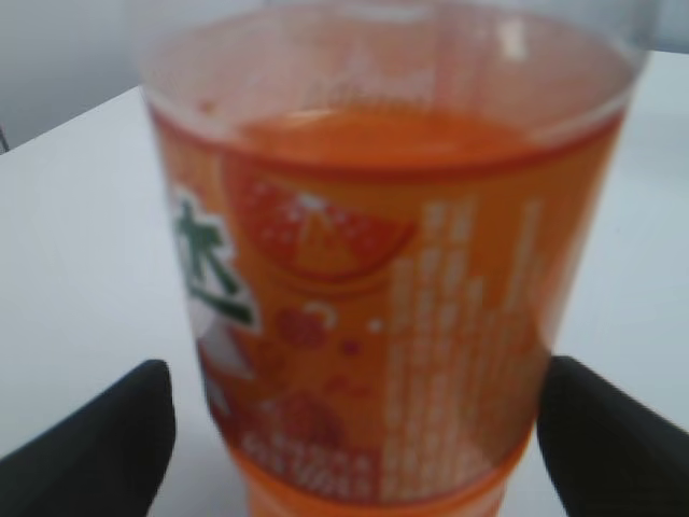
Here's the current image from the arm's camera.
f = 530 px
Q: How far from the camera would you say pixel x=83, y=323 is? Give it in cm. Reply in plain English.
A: About 24.4 centimeters from the camera.
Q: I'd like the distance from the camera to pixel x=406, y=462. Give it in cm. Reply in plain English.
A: Pixel x=406, y=462 sits about 6.8 centimeters away.
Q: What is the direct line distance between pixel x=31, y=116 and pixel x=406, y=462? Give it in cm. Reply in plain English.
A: Close to 55.2 centimeters.
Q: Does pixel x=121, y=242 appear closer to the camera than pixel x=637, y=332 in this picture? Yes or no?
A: no
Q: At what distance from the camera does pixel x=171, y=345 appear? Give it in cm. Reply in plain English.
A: Somewhere near 23.2 centimeters.
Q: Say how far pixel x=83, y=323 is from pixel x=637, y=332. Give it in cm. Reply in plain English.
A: About 24.5 centimeters.
